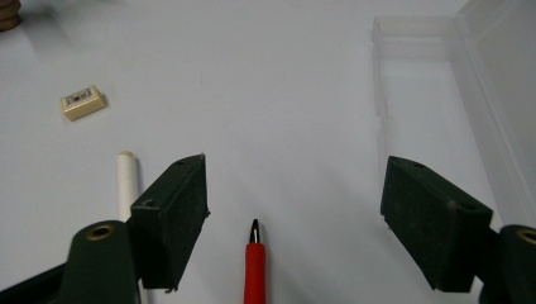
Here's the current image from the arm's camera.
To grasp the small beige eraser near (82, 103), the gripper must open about 0.9 inches.
